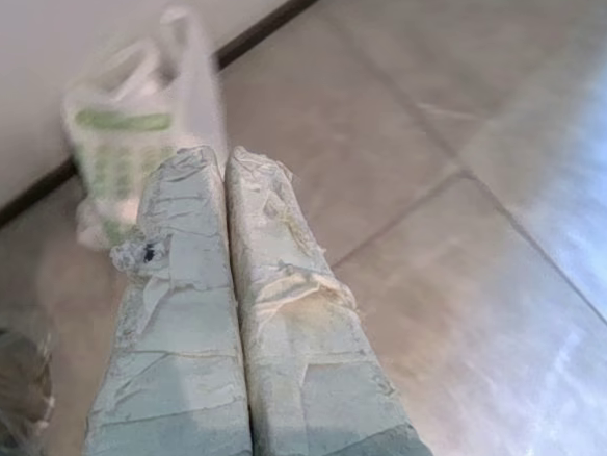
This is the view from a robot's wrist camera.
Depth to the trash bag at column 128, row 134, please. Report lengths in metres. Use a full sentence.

Along the camera's viewing axis, the trash bag at column 128, row 134 is 0.87 m out.

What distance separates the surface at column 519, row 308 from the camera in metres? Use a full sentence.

The surface at column 519, row 308 is at a depth of 1.06 m.

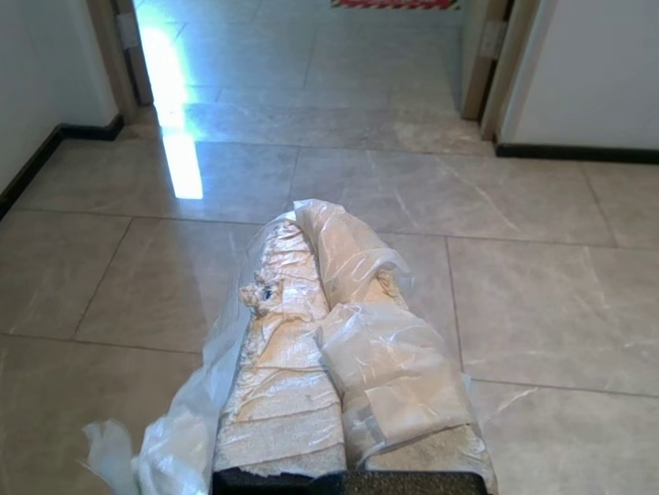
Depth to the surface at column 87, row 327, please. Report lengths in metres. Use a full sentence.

Along the camera's viewing axis, the surface at column 87, row 327 is 1.07 m out.

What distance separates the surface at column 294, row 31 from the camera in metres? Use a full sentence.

The surface at column 294, row 31 is at a depth of 2.28 m.

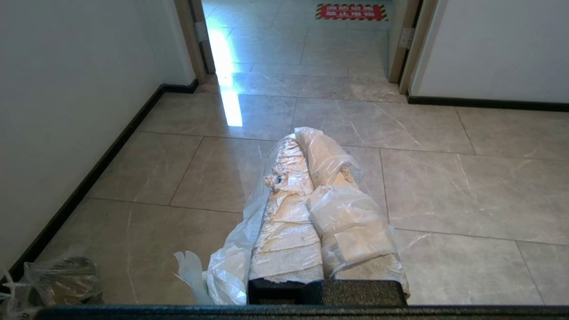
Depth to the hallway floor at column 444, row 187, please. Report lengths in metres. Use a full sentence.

Along the camera's viewing axis, the hallway floor at column 444, row 187 is 1.12 m out.

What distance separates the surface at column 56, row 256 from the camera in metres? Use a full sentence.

The surface at column 56, row 256 is at a depth of 0.98 m.

